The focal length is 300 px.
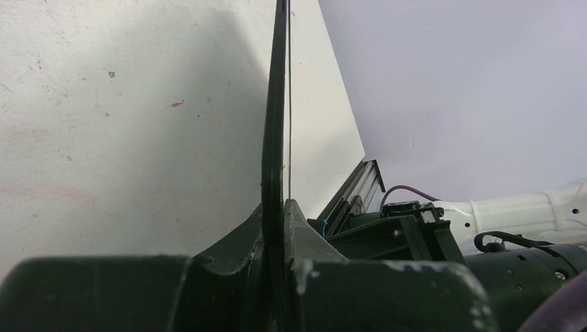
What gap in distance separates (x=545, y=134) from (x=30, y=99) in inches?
31.19

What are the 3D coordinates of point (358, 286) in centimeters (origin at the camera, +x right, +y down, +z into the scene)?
(0.7, 1.2, 3.1)

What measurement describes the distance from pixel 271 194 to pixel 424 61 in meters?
0.68

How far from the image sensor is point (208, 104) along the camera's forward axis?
28.9 cm

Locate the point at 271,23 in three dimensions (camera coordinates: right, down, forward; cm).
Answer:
(-3.1, -21.7, 44.3)

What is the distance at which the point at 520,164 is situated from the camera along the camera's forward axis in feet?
2.09

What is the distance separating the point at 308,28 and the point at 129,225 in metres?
0.51

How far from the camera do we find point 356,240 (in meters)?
0.21

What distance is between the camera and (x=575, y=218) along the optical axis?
366mm

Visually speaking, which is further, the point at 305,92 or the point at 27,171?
the point at 305,92

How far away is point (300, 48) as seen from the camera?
20.39 inches

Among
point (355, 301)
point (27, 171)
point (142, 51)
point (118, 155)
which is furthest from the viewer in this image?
point (142, 51)

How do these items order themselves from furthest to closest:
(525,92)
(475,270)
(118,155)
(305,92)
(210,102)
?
(525,92) → (305,92) → (210,102) → (118,155) → (475,270)

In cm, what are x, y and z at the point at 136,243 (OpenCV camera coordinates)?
(-10.4, 4.9, 19.9)

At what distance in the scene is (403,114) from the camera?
70.0cm

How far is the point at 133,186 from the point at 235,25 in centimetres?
24.3

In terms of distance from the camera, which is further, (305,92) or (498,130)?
(498,130)

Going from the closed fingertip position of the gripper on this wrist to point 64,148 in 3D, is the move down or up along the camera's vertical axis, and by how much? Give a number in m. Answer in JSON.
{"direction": "up", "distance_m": 0.029}

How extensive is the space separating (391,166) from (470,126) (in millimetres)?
194

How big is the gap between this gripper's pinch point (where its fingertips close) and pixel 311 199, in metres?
0.29

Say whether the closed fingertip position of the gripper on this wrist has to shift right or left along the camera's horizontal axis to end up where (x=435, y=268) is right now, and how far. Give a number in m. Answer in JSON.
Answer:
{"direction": "right", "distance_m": 0.021}

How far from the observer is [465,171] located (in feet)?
2.25

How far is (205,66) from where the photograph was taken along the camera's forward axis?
0.976 feet

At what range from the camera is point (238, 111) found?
0.33 m

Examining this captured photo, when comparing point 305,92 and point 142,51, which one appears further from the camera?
point 305,92

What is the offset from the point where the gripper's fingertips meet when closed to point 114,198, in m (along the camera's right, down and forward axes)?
(-0.110, 0.002, 0.043)
